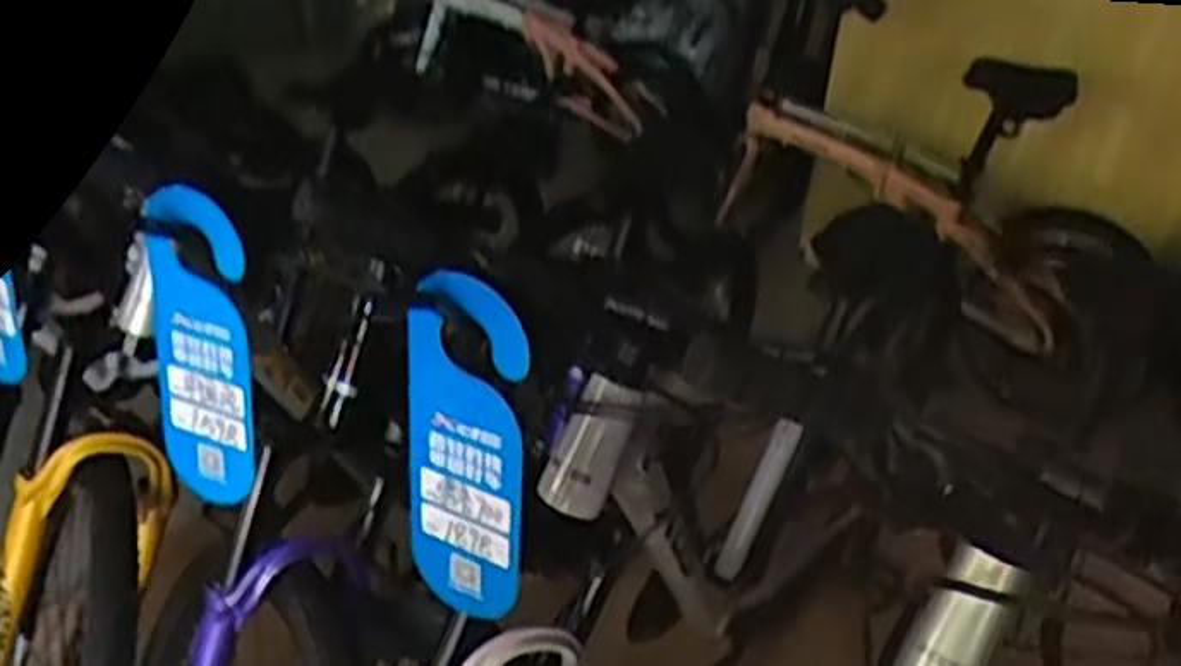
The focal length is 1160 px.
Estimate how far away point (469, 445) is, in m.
0.808
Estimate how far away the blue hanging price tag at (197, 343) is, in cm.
92.8
